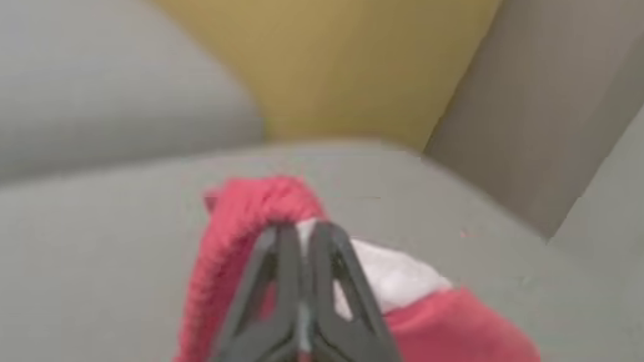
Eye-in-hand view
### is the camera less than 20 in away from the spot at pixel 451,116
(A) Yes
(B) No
B

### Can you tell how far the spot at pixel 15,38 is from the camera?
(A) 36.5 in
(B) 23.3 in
B

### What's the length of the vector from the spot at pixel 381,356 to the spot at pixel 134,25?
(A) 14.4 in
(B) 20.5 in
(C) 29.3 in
C

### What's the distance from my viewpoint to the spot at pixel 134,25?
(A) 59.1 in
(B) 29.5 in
B

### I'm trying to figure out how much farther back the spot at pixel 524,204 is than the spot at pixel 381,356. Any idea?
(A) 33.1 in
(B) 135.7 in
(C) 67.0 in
A

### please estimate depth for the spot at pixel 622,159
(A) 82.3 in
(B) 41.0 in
B

